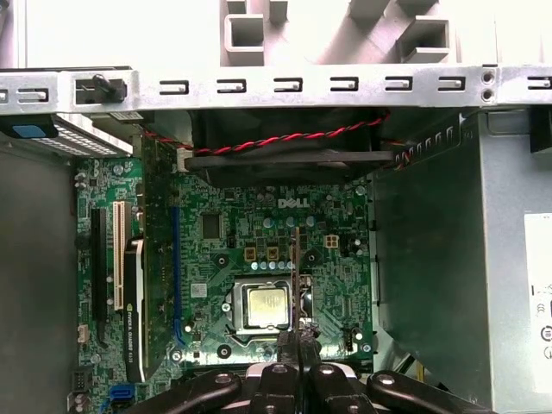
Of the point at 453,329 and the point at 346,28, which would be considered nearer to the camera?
the point at 453,329

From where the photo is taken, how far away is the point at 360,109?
0.143 meters

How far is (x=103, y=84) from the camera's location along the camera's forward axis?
128 mm

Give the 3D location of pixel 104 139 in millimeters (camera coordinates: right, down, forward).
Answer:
(-118, -50, 236)

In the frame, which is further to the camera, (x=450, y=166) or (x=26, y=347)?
(x=26, y=347)

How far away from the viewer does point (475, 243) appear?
15.5 cm

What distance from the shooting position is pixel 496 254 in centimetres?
14.9

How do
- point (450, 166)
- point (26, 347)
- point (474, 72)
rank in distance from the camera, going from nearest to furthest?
point (474, 72), point (450, 166), point (26, 347)

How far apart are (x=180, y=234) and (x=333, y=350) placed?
0.528ft

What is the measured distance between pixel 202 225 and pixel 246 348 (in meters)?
0.109

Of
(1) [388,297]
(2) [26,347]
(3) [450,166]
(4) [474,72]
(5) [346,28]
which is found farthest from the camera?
(5) [346,28]

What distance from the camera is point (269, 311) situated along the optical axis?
0.280 meters

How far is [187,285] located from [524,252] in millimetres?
232

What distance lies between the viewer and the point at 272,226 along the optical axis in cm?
28.8

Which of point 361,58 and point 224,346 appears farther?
point 361,58

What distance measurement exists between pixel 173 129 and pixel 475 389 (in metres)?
0.190

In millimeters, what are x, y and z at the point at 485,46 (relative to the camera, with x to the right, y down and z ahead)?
(195, -154, 313)

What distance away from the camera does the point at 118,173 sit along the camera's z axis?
0.285 m

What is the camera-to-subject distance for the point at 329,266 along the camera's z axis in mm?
289

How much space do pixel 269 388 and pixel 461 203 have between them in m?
0.128

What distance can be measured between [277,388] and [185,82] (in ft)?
0.366

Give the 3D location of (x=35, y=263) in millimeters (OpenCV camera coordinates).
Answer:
(-168, 36, 238)

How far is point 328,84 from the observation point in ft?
0.437
